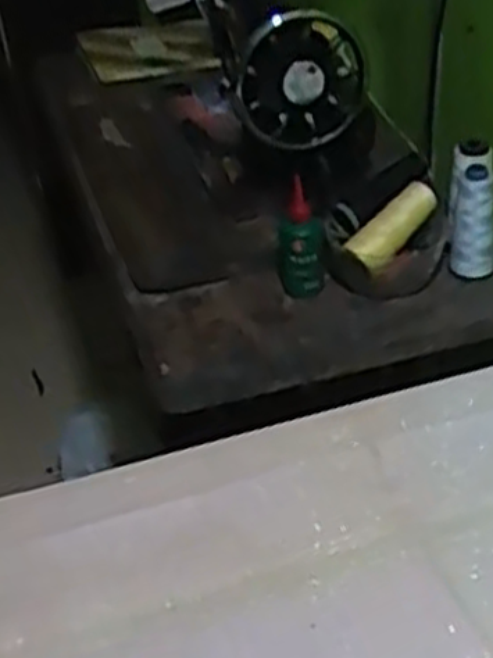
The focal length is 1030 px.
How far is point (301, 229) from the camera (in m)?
0.978
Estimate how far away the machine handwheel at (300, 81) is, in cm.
102.8
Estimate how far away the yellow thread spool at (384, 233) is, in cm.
102.1
